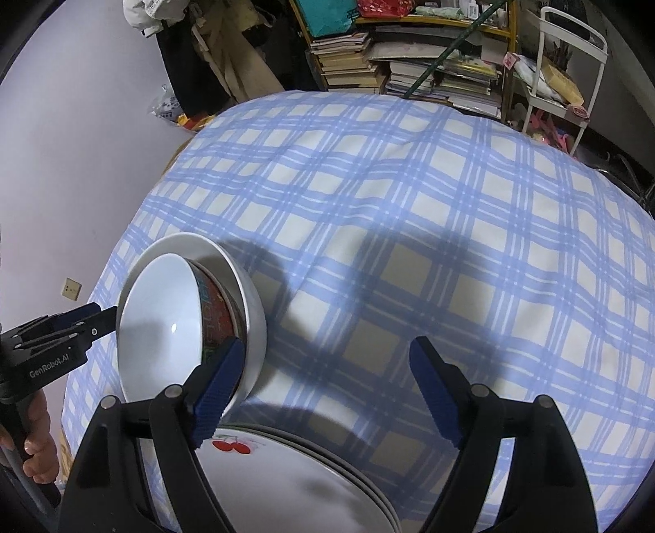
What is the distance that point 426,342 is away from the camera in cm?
9.8

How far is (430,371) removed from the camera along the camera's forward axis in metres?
0.085

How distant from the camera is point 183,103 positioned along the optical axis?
0.696 m

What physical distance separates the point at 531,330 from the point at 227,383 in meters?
0.179

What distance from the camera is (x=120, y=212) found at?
81.1 cm

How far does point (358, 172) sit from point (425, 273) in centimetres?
10.8

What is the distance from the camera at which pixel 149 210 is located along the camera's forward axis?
0.309 meters

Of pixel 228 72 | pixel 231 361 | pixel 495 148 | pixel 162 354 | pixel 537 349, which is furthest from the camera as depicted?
pixel 228 72

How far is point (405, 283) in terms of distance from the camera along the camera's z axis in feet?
0.534

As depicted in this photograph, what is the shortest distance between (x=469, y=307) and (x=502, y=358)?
0.042 metres

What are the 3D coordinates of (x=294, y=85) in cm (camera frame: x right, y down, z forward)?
(-13.0, -75.3, 81.1)

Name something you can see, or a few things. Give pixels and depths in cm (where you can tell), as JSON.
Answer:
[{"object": "bigger white bowl", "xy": [251, 311], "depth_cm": 13.5}, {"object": "white cart", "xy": [558, 107]}]

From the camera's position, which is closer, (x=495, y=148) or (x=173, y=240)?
(x=173, y=240)

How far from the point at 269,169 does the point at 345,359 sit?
0.201 meters

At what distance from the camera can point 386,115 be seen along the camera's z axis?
0.771 ft

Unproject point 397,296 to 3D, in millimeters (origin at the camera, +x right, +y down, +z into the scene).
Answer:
(46, 16, 161)

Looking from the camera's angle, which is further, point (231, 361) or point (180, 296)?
point (180, 296)

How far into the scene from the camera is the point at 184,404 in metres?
0.062
